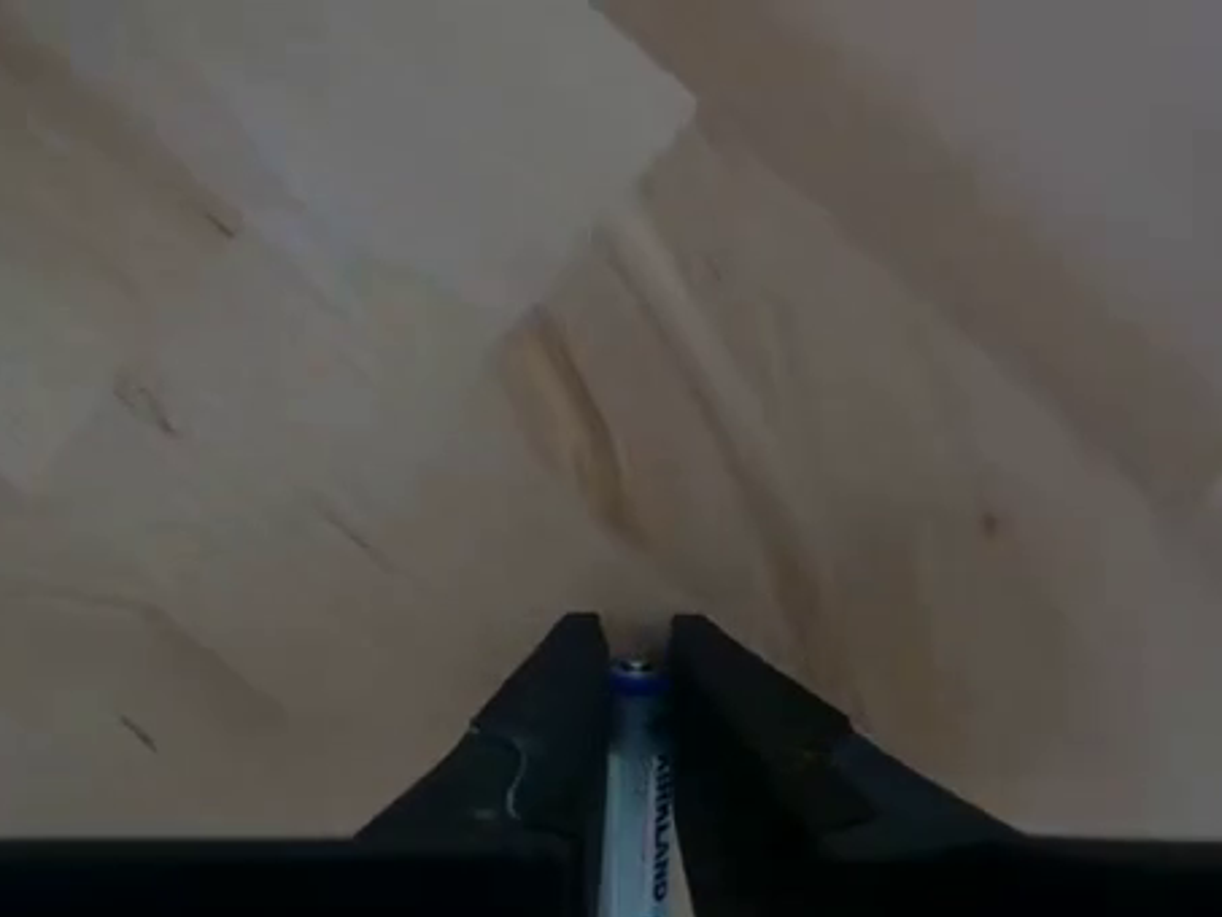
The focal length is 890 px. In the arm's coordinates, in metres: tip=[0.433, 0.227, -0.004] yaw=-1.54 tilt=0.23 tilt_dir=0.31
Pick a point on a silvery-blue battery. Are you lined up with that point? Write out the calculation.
Silvery-blue battery: at (637, 867)
Spot straight below the gripper: (636, 640)
Offset right in the picture ≈ 0.000 m
Offset up in the picture ≈ -0.026 m
Picture right, in the arm's axes = (cos(yaw), sin(yaw)) = (cos(-1.54), sin(-1.54)) = (0.031, -1.000)
Picture up, in the arm's axes = (-sin(yaw), cos(yaw)) = (1.000, 0.031)
Move = offset right · picture right + offset up · picture up = 0.000 · (0.031, -1.000) + (-0.026) · (1.000, 0.031) = (-0.026, -0.001) m
Goal = tip + move = (0.433, 0.227) + (-0.026, -0.001) = (0.407, 0.226) m
Length of the move = √((-0.026)² + (-0.001)²) = 0.026 m
Lined up (within 0.02 m)? 0.026 ≥ 0.02, so no
